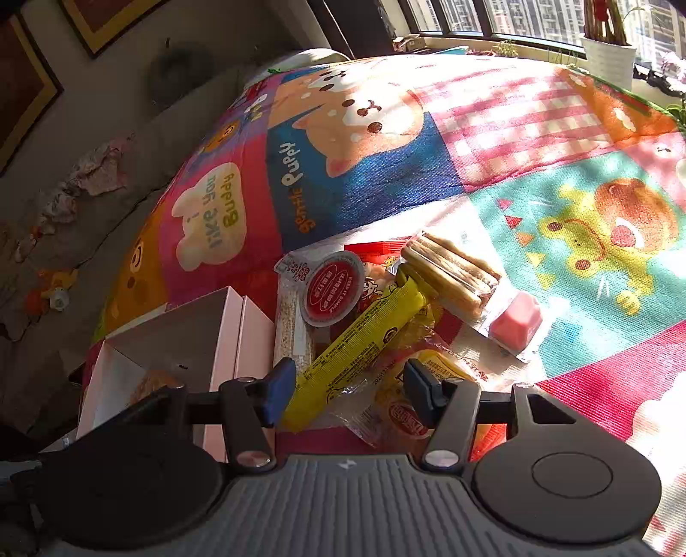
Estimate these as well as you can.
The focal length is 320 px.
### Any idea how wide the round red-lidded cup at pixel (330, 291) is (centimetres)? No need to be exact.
6 cm

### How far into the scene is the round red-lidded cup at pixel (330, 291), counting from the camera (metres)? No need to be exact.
0.24 m

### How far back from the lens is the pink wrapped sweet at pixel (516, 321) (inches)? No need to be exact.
7 in

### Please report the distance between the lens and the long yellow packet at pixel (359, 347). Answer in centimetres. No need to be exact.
20 cm

